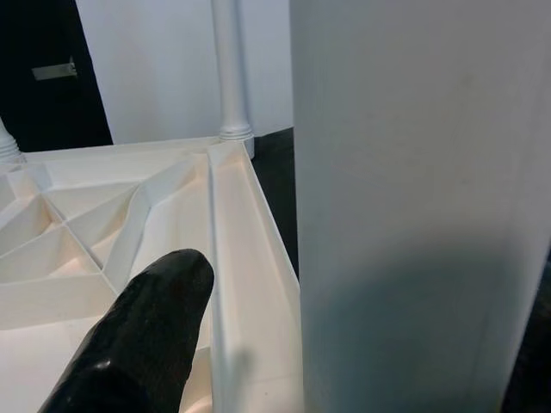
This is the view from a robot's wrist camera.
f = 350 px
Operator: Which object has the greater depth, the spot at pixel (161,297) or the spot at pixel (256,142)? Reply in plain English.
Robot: My answer is the spot at pixel (256,142).
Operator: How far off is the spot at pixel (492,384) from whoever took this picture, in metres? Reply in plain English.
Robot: The spot at pixel (492,384) sits about 0.066 m away.
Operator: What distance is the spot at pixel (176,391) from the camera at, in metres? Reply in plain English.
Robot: Close to 0.073 m.
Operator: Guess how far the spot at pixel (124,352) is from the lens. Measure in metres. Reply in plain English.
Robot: Close to 0.061 m.
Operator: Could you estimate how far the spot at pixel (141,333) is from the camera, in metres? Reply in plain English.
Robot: Roughly 0.066 m from the viewpoint.
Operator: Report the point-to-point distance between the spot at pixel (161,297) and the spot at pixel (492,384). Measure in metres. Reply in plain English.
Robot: Close to 0.067 m.
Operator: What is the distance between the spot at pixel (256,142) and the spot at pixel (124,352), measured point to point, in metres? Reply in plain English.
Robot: About 0.514 m.
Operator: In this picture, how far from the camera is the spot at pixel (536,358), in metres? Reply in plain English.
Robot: 0.059 m.
